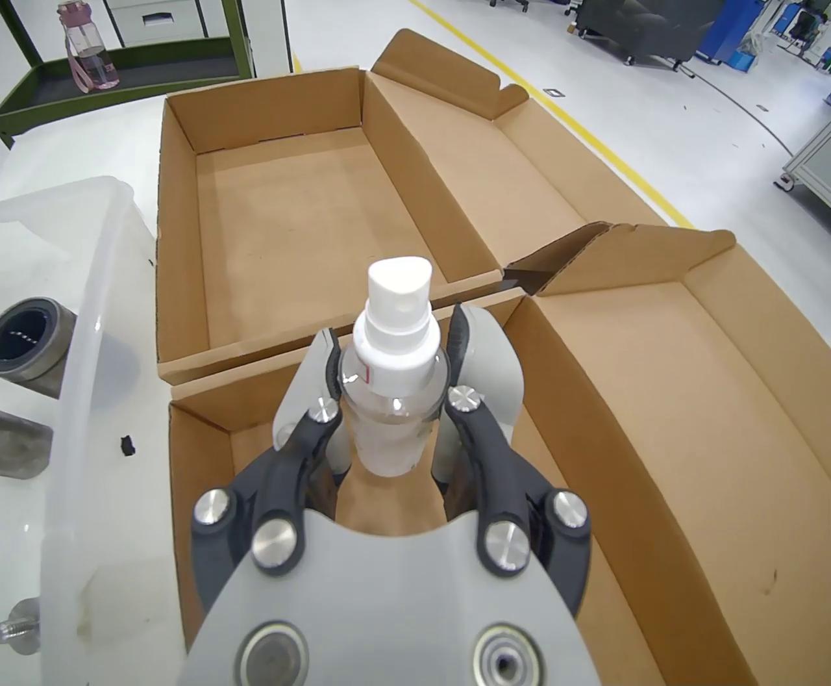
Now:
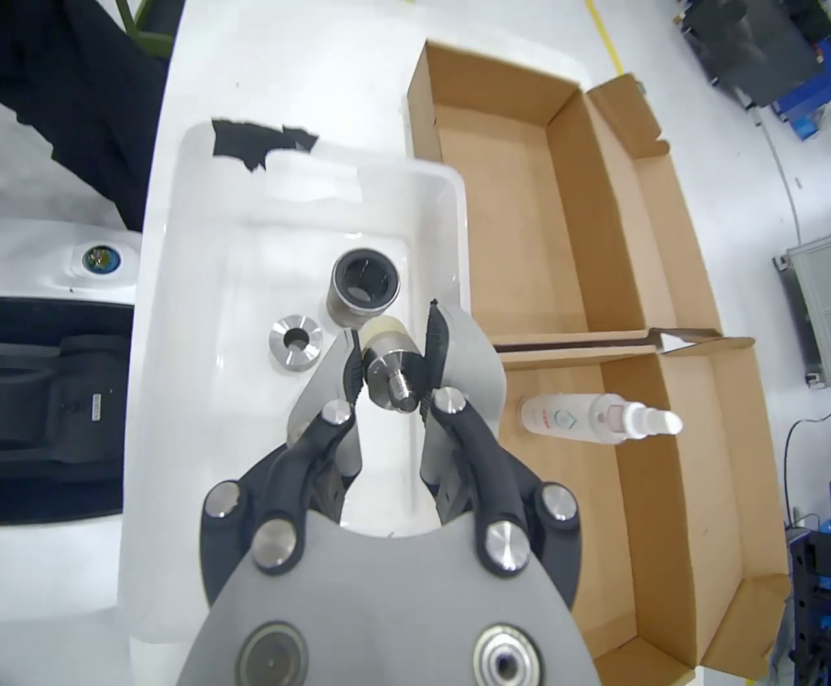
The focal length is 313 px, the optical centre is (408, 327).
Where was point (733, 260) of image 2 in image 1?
[731, 201]
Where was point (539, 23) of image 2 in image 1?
hidden
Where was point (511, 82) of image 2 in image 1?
[282, 95]
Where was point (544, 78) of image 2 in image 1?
[314, 76]
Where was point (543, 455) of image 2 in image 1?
[415, 521]
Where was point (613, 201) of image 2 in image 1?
[416, 146]
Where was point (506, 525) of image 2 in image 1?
on the gripper
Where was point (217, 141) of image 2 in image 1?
out of view
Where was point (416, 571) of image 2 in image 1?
on the gripper
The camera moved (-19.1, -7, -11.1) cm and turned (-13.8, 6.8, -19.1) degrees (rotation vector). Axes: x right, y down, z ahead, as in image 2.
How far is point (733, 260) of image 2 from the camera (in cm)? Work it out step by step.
Match in image 1: (731, 201)
Lens distortion: too large to triangulate
Estimated depth ≈ 165.9 cm
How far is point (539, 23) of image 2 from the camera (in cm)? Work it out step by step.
Match in image 1: hidden, so can't triangulate
Estimated depth ≈ 155.3 cm
